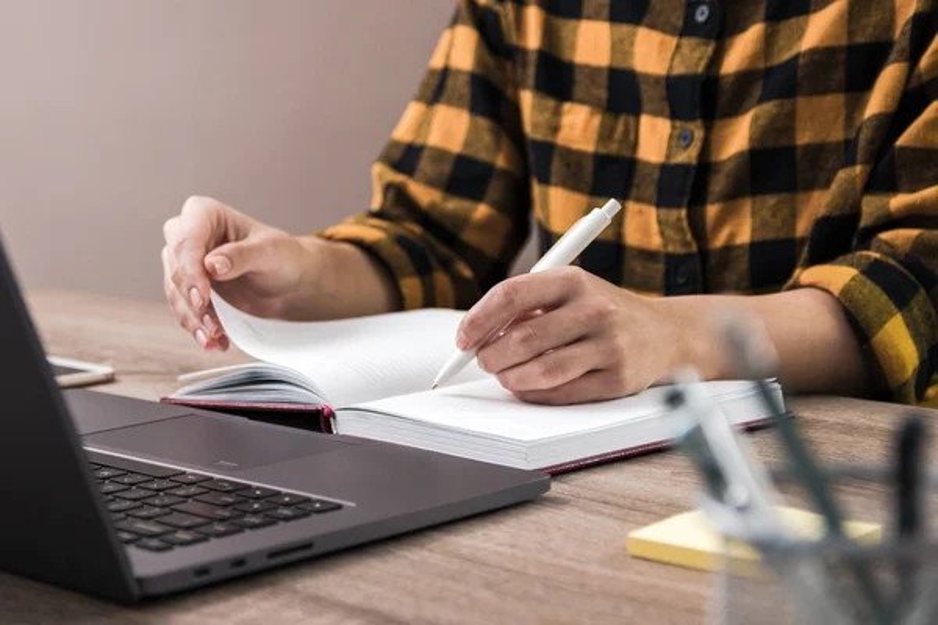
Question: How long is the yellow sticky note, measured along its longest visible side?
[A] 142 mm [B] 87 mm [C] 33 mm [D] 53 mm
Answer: B

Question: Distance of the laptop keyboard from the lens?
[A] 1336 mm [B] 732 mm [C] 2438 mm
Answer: B

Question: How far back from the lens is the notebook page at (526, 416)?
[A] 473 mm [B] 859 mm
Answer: B

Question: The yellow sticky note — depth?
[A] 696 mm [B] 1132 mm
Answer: A

